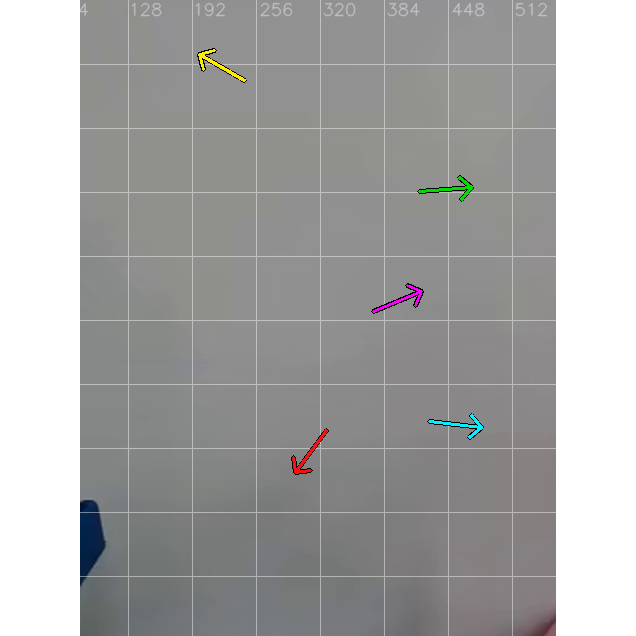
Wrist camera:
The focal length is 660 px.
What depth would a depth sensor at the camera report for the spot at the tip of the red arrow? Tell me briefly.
Approximately 20 cm.
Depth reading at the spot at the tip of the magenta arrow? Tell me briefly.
Approximately 19 cm.
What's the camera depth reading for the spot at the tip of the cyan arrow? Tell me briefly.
Roughly 22 cm from the viewpoint.
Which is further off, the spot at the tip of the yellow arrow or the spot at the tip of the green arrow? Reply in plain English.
Looks like the spot at the tip of the green arrow.
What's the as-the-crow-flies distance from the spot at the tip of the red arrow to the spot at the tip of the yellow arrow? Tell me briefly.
About 12 cm apart.
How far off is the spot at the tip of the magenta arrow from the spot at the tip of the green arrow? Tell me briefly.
About 3 cm, straight-line.
